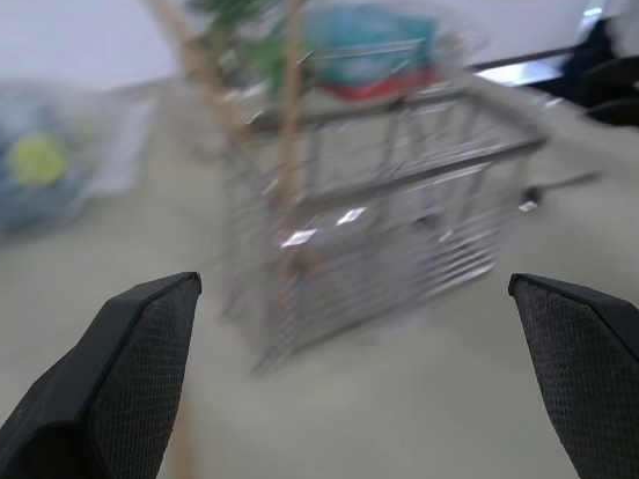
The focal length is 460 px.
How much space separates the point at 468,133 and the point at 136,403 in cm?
33.2

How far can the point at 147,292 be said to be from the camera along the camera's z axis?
0.081 metres

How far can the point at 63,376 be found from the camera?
6.0cm

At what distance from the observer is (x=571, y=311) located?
8.0cm

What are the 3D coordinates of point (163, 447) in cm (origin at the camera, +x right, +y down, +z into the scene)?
(-2.6, 3.5, 7.6)

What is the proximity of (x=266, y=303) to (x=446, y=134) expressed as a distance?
194mm

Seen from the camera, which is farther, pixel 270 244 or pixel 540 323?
pixel 270 244

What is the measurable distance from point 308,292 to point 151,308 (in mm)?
219

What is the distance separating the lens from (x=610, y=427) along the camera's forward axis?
0.068 m

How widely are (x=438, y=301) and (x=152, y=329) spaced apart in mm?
307

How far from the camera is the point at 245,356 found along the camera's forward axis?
0.982ft

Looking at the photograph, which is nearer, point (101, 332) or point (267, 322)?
point (101, 332)

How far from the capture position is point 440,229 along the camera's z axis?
12.78 inches

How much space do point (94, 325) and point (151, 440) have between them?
2.0cm

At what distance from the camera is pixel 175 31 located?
235mm

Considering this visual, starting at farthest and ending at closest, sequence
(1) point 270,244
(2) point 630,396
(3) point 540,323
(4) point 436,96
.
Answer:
1. (4) point 436,96
2. (1) point 270,244
3. (3) point 540,323
4. (2) point 630,396

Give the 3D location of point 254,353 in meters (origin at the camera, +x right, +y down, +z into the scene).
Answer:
(-0.043, 0.076, 0.302)

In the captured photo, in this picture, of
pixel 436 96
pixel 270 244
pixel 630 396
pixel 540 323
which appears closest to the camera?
pixel 630 396

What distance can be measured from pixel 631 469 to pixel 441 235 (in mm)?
271

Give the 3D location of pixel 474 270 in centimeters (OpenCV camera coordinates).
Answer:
(12.6, 2.5, 37.7)

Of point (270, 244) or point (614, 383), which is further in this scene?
point (270, 244)

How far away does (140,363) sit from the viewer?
0.069 meters

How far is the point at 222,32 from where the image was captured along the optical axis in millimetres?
461
